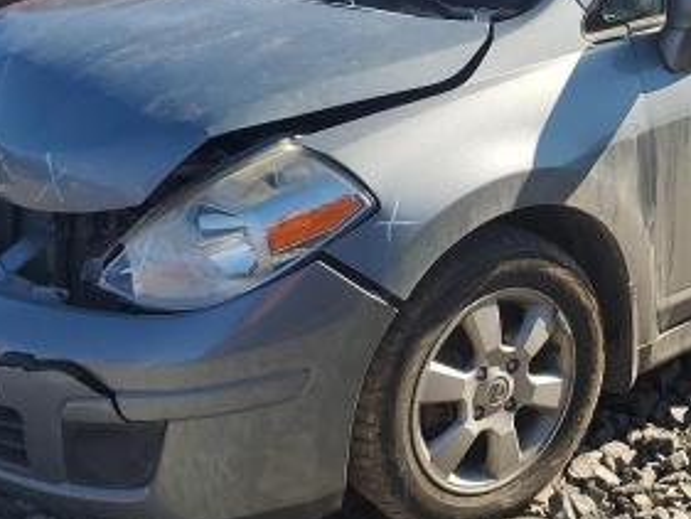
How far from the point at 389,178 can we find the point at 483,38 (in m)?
0.47

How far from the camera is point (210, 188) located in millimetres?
2510

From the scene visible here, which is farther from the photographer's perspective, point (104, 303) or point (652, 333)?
point (652, 333)

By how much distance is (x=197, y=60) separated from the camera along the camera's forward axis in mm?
2789

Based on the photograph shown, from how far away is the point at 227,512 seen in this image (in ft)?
8.49

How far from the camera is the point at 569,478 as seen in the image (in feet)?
10.2

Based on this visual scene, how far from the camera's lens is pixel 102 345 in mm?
2479

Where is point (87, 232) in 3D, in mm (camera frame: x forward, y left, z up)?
(2676, 538, 61)

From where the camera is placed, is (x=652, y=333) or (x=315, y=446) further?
(x=652, y=333)

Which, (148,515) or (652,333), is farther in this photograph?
(652,333)

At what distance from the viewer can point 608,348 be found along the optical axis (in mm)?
3028

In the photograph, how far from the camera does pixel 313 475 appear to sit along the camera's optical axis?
259cm

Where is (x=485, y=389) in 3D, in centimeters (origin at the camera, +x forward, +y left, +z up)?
(279, -32, -29)

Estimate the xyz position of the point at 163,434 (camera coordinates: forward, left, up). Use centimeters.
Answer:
(250, 35, -34)

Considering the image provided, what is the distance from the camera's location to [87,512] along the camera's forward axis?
2618 millimetres

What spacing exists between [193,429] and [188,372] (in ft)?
0.40

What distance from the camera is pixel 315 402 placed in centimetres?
252

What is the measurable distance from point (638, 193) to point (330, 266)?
84 cm

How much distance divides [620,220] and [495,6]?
23.6 inches

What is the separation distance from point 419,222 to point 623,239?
0.62 m

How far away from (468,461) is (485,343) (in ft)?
1.04
